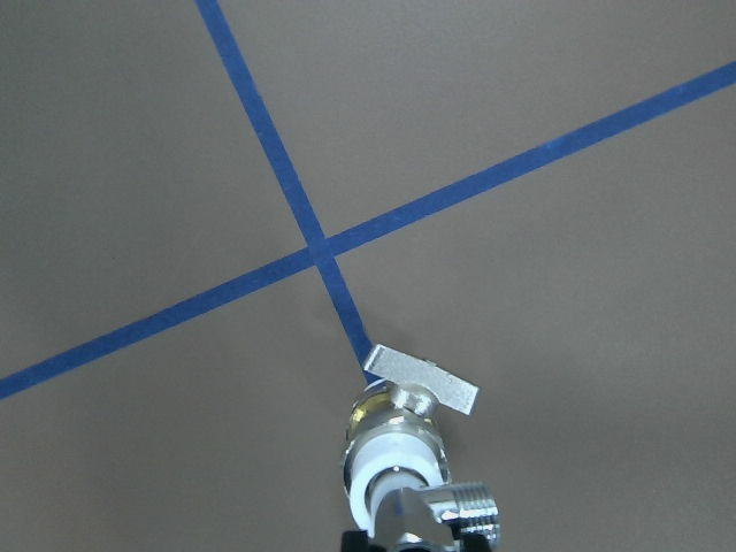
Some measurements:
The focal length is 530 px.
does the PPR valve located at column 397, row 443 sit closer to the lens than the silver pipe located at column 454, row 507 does no
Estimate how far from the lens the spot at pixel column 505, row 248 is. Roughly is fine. 26 centimetres
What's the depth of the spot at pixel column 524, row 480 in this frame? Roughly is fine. 27 centimetres
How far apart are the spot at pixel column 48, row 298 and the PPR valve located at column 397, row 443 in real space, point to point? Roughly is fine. 20 centimetres
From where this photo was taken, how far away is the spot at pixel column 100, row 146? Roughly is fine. 26 centimetres
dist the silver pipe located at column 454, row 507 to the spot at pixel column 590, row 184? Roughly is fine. 17 centimetres
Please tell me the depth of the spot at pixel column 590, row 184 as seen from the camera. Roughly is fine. 26 centimetres
